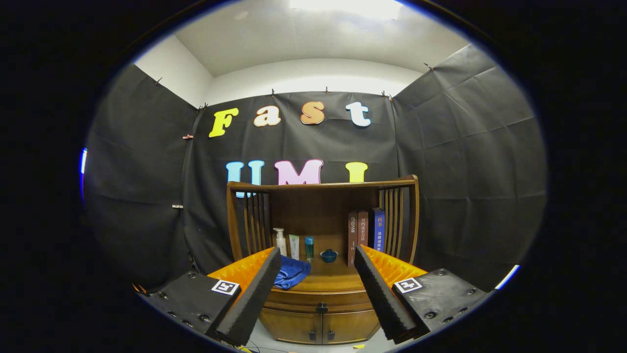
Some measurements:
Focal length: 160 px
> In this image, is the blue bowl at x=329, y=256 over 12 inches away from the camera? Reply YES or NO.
YES.
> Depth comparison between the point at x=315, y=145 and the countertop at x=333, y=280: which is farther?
point at x=315, y=145
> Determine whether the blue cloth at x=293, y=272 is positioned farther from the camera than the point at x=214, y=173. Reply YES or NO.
NO.
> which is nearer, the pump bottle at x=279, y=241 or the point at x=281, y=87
pump bottle at x=279, y=241
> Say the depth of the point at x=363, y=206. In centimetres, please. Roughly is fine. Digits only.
72
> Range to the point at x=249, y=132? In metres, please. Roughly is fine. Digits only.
1.15
